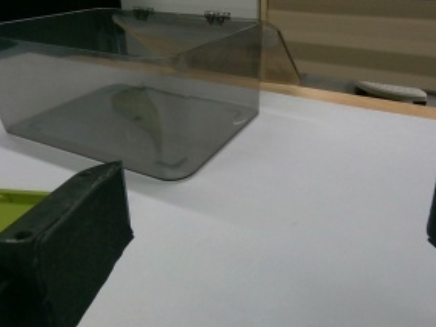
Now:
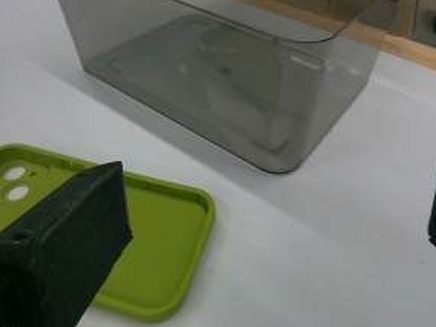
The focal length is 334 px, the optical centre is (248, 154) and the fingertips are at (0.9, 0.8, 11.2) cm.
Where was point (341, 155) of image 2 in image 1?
[234, 163]
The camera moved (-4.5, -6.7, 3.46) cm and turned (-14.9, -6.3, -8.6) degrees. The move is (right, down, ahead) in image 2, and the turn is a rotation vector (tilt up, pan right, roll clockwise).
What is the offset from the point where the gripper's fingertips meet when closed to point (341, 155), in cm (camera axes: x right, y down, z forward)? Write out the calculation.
Same point in image 1: (234, 163)
Lens distortion: small
Corrected for the turn = (234, 163) rotated by (14.9, 6.3, 8.6) degrees = (276, 75)
Disparity in y = 75 − 155 = -80 px
Pixels from centre = 75 − 154 = -79 px
Depth = (focal length × move down − pixels from centre × move ahead) / disparity = (334 × (-6.7) − (-79) × 3.46) / (-80) = (-2237.8 − (-273.34)) / (-80) = -1964.46 / (-80) = 24.6 cm
Right of the camera = (x − centre x) × depth / focal length = (341 − 248) × 24.6 / 334 = 6.8 cm
Down from the camera = (y − centre y) × depth / focal length = (155 − 154) × 24.6 / 334 = 0.1 cm
Offset = (right, down, depth) − fingertips = (6.8, 0.1, 24.6) − (0.9, 0.8, 11.2) = (5.9, -0.7, 13.4) cm
Between the fingers? no
